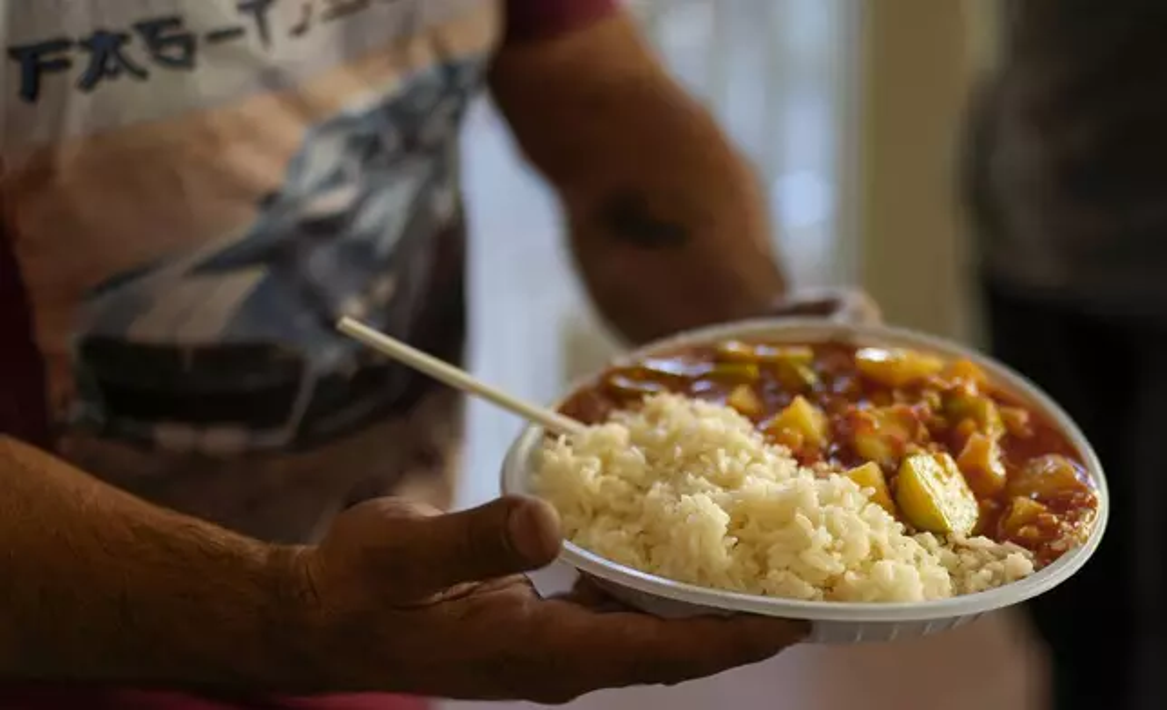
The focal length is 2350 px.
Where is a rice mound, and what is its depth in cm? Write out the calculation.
Location: (745, 515)
Opposite edges: (542, 457), (1028, 573)
Apparent span = sqrt((1028 - 542)^2 + (573 - 457)^2) = 500 px
Real span: about 18.5 cm
Distance from the camera = focal length * real span / apparent span = 2350 * 18.5 / 500 = 87.0 cm
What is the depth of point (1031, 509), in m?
0.888
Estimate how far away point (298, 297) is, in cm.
105.8
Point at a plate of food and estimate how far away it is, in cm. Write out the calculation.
Location: (818, 482)
Opposite edges: (508, 460), (1106, 493)
Apparent span = sqrt((1106 - 508)^2 + (493 - 460)^2) = 599 px
Real span: about 23.0 cm
Distance from the camera = focal length * real span / apparent span = 2350 * 23.0 / 599 = 90.2 cm
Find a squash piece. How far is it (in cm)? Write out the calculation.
Location: (896, 366)
Opposite edges: (856, 363), (943, 368)
Apparent span = sqrt((943 - 856)^2 + (368 - 363)^2) = 87 px
Real span: about 3.6 cm
Distance from the camera = focal length * real span / apparent span = 2350 * 3.6 / 87 = 97.2 cm
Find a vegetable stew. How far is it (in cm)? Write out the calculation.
Location: (885, 431)
Opposite edges: (609, 370), (1095, 497)
Apparent span = sqrt((1095 - 609)^2 + (497 - 370)^2) = 502 px
Real span: about 20.1 cm
Distance from the camera = focal length * real span / apparent span = 2350 * 20.1 / 502 = 94.1 cm
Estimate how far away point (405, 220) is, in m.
1.106
